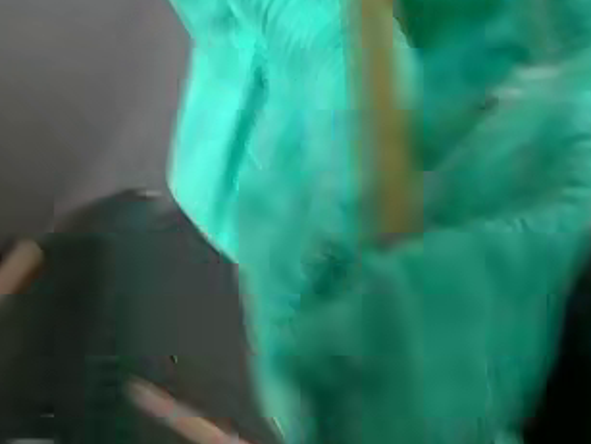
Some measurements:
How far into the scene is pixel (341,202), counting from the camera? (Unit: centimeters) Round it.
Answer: 8 cm
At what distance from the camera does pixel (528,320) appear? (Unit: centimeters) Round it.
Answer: 7 cm
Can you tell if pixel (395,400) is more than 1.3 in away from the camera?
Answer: Yes
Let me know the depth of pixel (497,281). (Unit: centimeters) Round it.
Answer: 7 cm
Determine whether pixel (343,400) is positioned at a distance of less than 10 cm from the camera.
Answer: Yes
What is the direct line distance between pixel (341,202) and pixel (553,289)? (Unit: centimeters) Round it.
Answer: 2 cm
